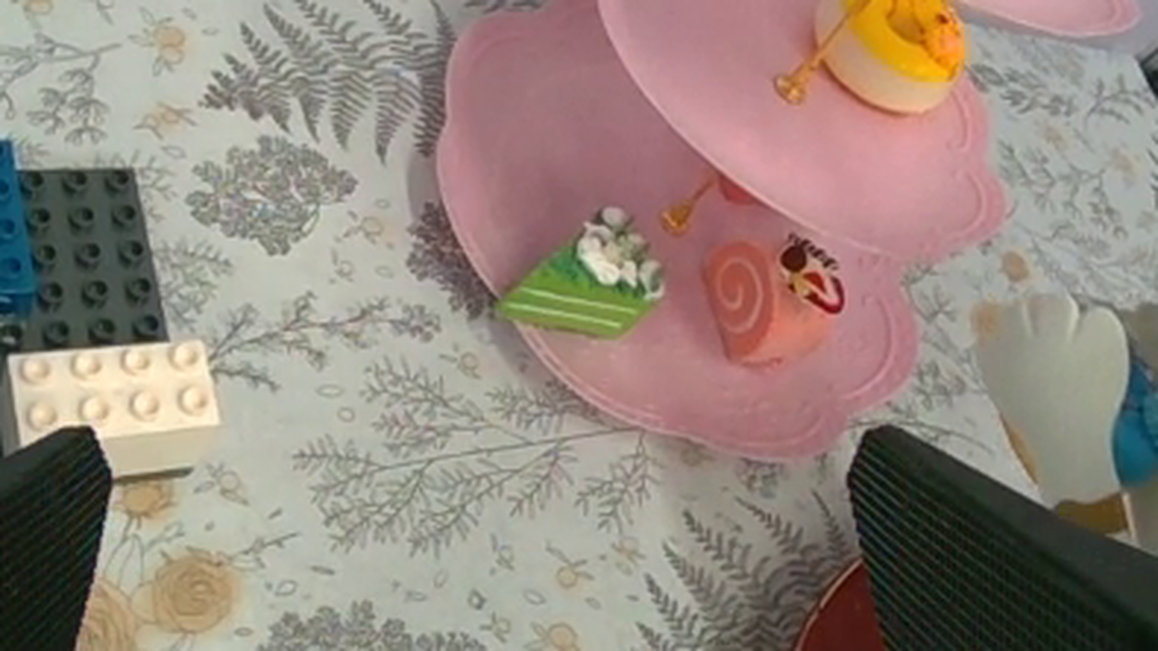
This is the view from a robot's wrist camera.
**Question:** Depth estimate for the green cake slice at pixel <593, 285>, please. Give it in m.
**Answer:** 0.52 meters

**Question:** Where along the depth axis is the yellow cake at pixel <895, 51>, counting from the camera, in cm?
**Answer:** 54 centimeters

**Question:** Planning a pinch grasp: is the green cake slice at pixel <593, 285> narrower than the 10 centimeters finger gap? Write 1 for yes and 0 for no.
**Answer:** 1

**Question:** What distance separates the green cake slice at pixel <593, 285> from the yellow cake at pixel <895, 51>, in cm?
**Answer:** 17 centimeters

